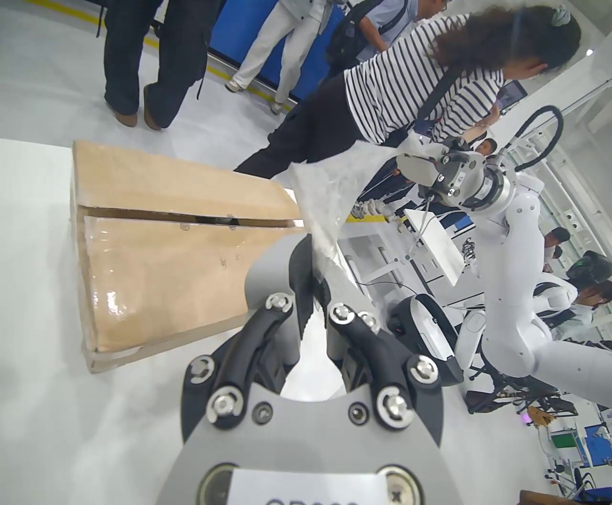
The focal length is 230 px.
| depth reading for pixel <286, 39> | 183 cm |
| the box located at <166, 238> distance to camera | 24 cm |
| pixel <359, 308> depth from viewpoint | 10 cm |
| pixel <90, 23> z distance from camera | 134 cm |
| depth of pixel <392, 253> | 267 cm |
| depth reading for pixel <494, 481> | 187 cm |
